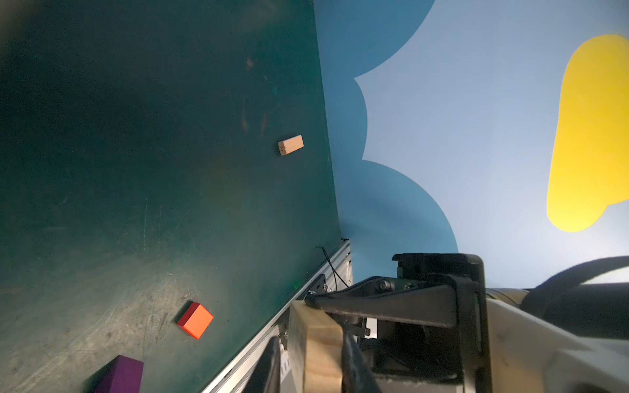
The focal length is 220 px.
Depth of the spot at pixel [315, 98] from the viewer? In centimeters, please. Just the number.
58.1

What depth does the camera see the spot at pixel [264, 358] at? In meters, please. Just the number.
0.078

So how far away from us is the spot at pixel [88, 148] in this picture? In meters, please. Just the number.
0.204

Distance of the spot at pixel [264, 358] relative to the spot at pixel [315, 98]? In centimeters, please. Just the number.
61.0

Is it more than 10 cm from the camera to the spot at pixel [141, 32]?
Yes.

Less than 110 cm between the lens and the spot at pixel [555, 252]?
Yes.

